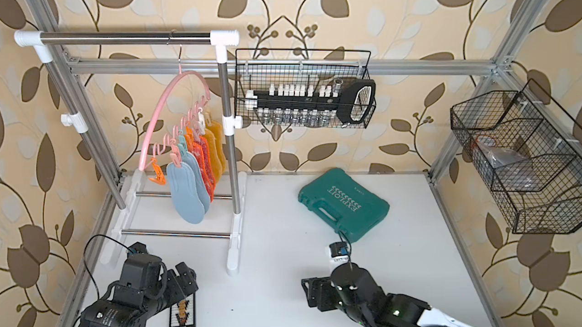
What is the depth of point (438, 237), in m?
1.05
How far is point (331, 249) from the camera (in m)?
0.73
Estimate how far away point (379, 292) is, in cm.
61.3
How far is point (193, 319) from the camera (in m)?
0.88
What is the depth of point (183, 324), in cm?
87.2
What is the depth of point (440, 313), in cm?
55.0
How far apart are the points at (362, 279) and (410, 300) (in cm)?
9.2
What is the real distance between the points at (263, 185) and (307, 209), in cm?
18.4
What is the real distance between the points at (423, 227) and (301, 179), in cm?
43.6
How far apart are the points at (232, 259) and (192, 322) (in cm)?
20.0
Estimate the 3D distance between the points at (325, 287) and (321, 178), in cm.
53.6
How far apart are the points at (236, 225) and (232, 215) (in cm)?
3.7
